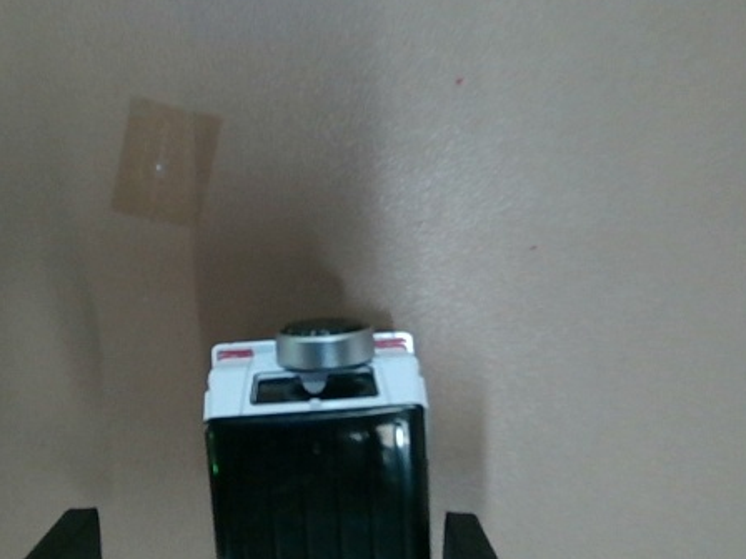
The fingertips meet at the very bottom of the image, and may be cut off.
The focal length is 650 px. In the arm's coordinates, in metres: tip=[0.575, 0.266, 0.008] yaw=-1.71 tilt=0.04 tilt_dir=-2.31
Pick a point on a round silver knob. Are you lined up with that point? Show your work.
Round silver knob: at (323, 346)
Spot straight below the gripper: (278, 534)
Offset right in the image ≈ 0.011 m
Offset up in the image ≈ 0.054 m
Image right, in the arm's axes = (cos(yaw), sin(yaw)) = (cos(-1.71), sin(-1.71)) = (-0.139, -0.990)
Image up, in the arm's axes = (-sin(yaw), cos(yaw)) = (0.990, -0.139)
Move = offset right · image right + offset up · image up = 0.011 · (-0.139, -0.990) + 0.054 · (0.990, -0.139) = (0.052, -0.018) m
Goal = tip + move = (0.575, 0.266) + (0.052, -0.018) = (0.627, 0.248) m
Distance to move = √(0.052² + (-0.018)²) = 0.055 m
Lined up (within 0.02 m)? 0.055 ≥ 0.02, so no
